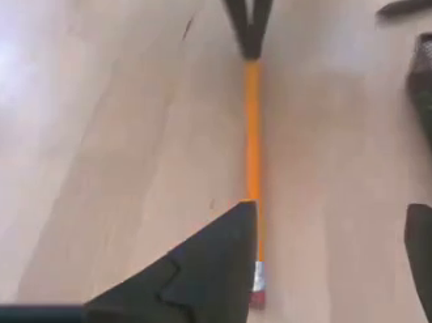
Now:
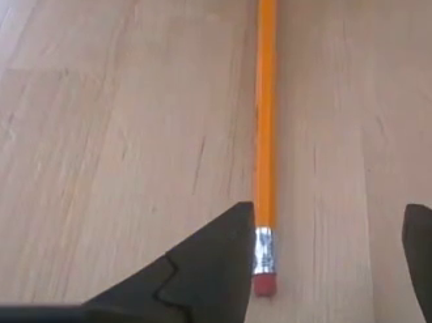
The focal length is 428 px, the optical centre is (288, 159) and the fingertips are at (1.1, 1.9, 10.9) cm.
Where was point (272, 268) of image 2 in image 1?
[263, 287]
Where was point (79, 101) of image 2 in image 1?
[127, 179]
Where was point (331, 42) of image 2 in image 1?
[301, 133]
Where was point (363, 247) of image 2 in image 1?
[325, 279]
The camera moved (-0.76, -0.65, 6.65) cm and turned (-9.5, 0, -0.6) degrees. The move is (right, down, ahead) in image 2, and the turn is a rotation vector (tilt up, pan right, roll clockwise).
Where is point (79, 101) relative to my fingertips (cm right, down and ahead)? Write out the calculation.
Match in image 1: (127, 179)
Lens distortion: small
With the camera's turn undone = (127, 179) rotated by (9.5, 0, 0.6) degrees = (126, 106)
Disparity in x = 126 − 79 = 47 px
Pixels from centre = 126 − 288 = -162 px
Depth = (focal length × move right − pixels from centre × move ahead) / disparity = (428 × (-0.76) − (-162) × 6.65) / 47 = (-325.28 − (-1077.3)) / 47 = 752.02 / 47 = 16.0 cm
Right of the camera = (x − centre x) × depth / focal length = (79 − 288) × 16.0 / 428 = -7.8 cm
Down from the camera = (y − centre y) × depth / focal length = (101 − 159) × 16.0 / 428 = -2.2 cm
From the fingertips = (right, down, depth) − fingertips = (-7.8, -2.2, 16.0) − (1.1, 1.9, 10.9) = (-8.9, -4.1, 5.1) cm
Is that point where the fingertips would close? no
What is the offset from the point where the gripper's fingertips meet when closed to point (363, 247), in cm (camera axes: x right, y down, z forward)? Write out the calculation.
Match in image 1: (325, 279)
Lens distortion: small
With the camera's turn undone = (325, 279) rotated by (9.5, 0, 0.6) degrees = (323, 206)
Disparity in y = 206 − 247 = -41 px
Pixels from centre = 206 − 159 = 47 px
Depth = (focal length × move down − pixels from centre × move ahead) / disparity = (428 × (-0.65) − 47 × 6.65) / (-41) = (-278.2 − 312.55) / (-41) = -590.75 / (-41) = 14.4 cm
Right of the camera = (x − centre x) × depth / focal length = (363 − 288) × 14.4 / 428 = 2.5 cm
Down from the camera = (y − centre y) × depth / focal length = (247 − 159) × 14.4 / 428 = 3.0 cm
From the fingertips = (right, down, depth) − fingertips = (2.5, 3.0, 14.4) − (1.1, 1.9, 10.9) = (1.4, 1.1, 3.5) cm
Is that point where the fingertips would close? no
